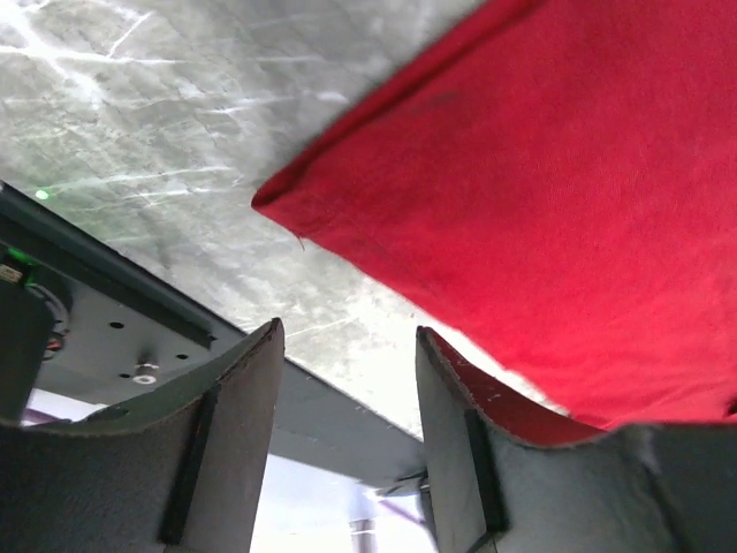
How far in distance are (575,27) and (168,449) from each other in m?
0.135

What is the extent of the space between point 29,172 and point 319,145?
93mm

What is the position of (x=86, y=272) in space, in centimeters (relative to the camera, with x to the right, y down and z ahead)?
(-11.3, -0.3, 18.1)

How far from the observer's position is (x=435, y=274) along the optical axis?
0.208 metres

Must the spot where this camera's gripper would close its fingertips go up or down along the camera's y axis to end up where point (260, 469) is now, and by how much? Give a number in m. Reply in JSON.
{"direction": "down", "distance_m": 0.034}

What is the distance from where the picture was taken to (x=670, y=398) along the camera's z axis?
15.91 inches

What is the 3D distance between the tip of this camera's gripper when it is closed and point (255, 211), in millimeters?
59

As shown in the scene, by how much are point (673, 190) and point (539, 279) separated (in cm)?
6.6

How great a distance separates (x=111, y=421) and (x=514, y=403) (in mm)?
68

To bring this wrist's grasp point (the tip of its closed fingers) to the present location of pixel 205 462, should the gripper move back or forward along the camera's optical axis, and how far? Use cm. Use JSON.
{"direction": "back", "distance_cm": 6.9}

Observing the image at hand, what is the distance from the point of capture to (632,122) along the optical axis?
0.147 meters

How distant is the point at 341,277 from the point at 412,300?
0.132 ft

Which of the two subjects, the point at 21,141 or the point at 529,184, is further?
the point at 529,184

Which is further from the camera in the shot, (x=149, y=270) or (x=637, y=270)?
(x=637, y=270)

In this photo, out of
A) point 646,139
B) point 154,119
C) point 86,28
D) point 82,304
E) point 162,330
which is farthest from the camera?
point 162,330

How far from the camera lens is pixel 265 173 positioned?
0.153m

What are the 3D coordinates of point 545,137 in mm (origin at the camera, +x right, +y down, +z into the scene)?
(59, -47, 148)

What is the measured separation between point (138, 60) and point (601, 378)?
1.154 feet

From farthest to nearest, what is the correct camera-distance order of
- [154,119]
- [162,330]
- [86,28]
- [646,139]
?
[162,330]
[646,139]
[154,119]
[86,28]

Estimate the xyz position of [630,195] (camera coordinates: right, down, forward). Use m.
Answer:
(0.104, -0.033, 0.176)

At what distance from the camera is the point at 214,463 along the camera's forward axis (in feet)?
0.279

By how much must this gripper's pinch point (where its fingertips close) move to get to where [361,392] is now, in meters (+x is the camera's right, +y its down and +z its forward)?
(0.002, 0.065, 0.181)

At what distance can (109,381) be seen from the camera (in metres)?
0.253

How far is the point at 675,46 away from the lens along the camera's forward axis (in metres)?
0.125

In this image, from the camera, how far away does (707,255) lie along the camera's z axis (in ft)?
0.702

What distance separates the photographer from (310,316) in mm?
234

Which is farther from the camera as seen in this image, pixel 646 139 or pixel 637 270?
pixel 637 270
